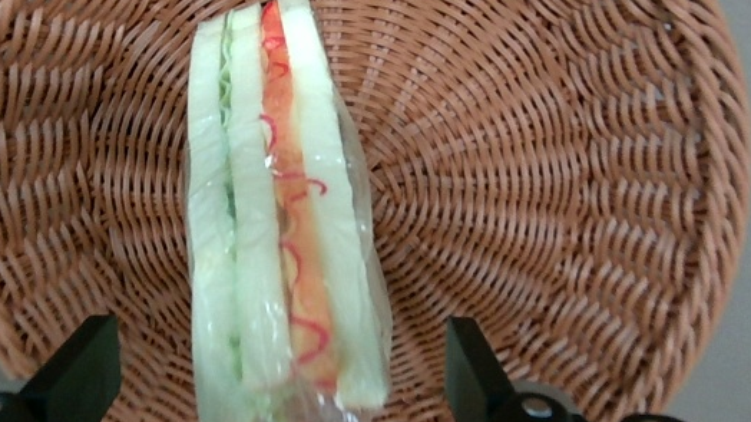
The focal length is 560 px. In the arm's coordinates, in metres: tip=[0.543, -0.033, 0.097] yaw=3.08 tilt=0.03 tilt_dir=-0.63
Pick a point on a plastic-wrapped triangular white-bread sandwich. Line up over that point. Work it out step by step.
Plastic-wrapped triangular white-bread sandwich: pixel (281, 243)
Spot straight below the gripper: (286, 326)
Gap right in the picture ≈ 0.000 m
Gap up in the picture ≈ 0.028 m
Picture right, in the arm's axes = (cos(yaw), sin(yaw)) = (cos(3.08), sin(3.08)) = (-0.998, 0.062)
Picture up, in the arm's axes = (-sin(yaw), cos(yaw)) = (-0.062, -0.998)
Move = gap right × picture right + gap up × picture up = 0.000 × (-0.998, 0.062) + 0.028 × (-0.062, -0.998) = (-0.002, -0.028) m
New position = tip + move = (0.543, -0.033) + (-0.002, -0.028) = (0.541, -0.061) m
Distance to move = √((-0.002)² + (-0.028)²) = 0.028 m
Lined up before the move (within 0.02 m)? 0.028 ≥ 0.02, so no
